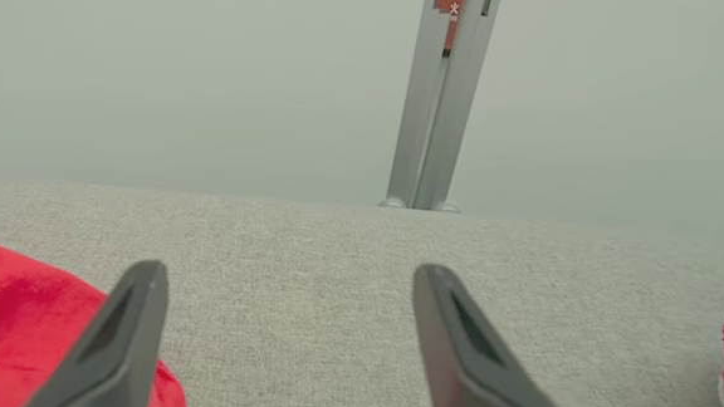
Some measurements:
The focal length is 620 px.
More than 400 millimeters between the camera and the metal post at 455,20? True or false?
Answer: True
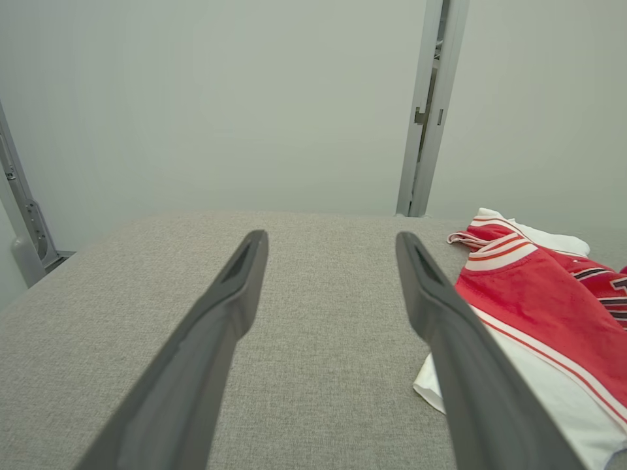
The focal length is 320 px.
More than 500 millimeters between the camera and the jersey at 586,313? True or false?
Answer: False
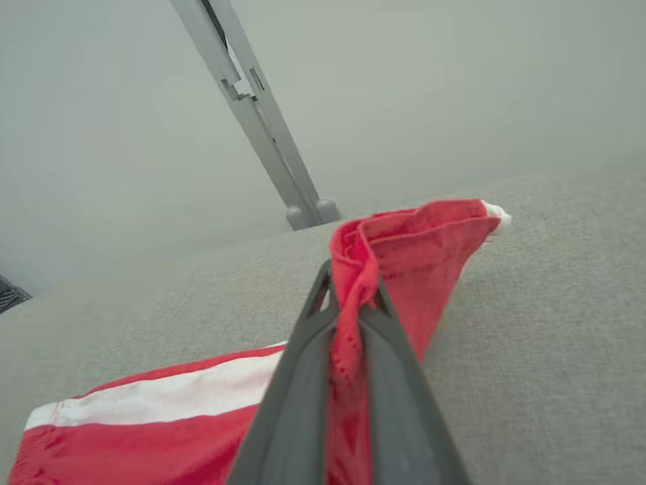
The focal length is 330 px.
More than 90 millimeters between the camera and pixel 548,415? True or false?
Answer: True
